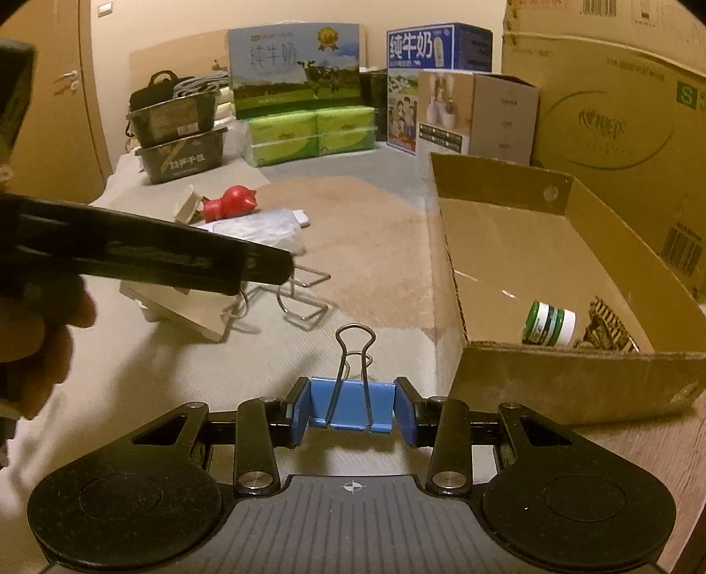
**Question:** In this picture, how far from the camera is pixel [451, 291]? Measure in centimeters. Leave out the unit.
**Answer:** 16.6

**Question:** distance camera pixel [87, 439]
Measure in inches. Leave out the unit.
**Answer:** 5.9

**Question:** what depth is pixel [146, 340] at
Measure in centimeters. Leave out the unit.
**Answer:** 22.3

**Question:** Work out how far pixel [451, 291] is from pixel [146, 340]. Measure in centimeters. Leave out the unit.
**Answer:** 22.3

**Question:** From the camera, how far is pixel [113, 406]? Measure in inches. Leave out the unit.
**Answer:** 6.8

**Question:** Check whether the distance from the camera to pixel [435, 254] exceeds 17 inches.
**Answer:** no

